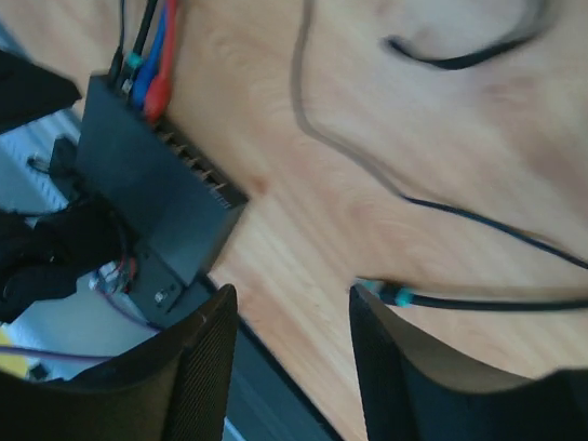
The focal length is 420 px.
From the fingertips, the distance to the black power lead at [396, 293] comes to 13.2 cm.
